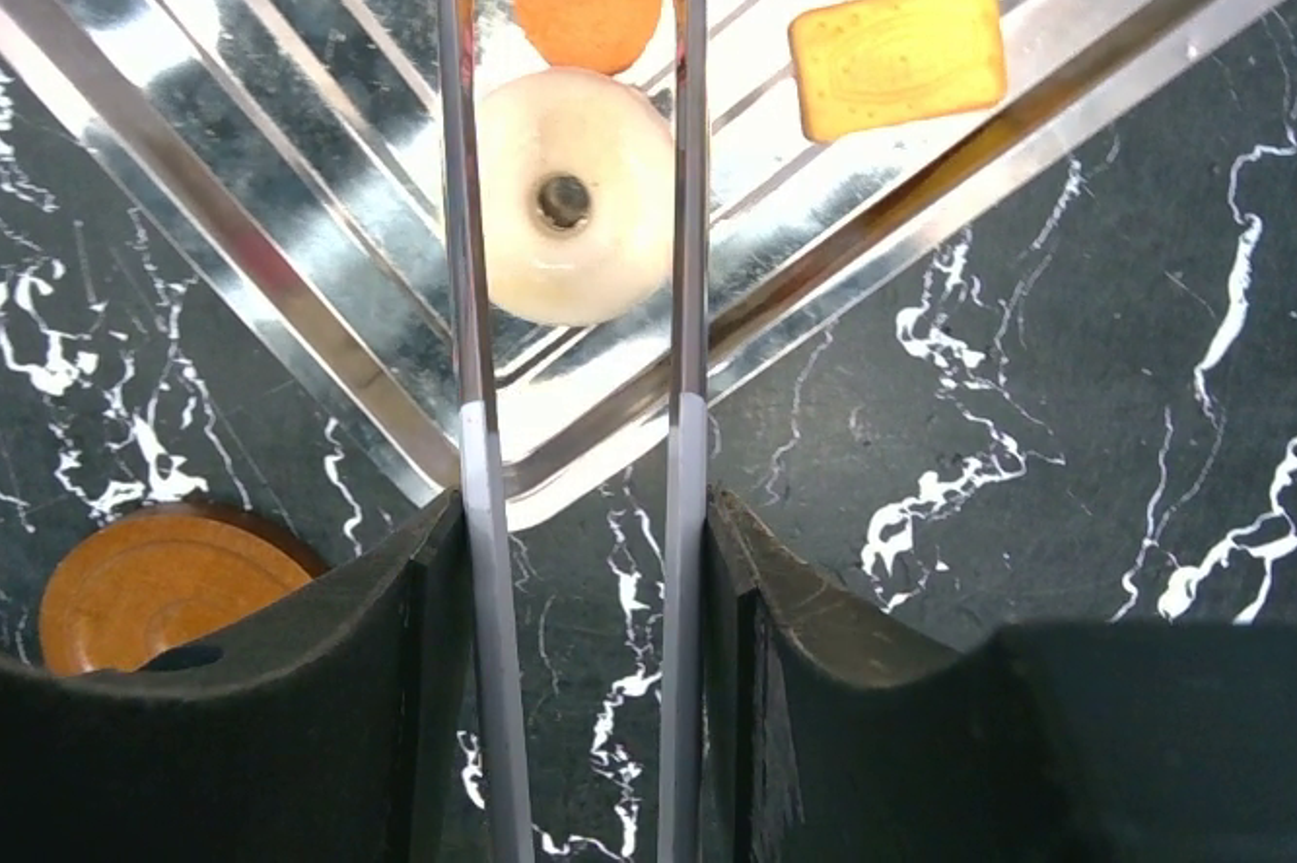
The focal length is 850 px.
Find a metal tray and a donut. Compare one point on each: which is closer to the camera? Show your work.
Metal tray: at (220, 47), depth ≈ 24.2 cm
Donut: at (576, 142), depth ≈ 21.9 cm
Depths: 21.9 < 24.2
Closer: donut
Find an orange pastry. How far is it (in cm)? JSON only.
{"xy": [586, 8], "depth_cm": 23.0}
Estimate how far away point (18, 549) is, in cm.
29.8
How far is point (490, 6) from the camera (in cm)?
23.8
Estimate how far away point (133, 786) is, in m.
0.045
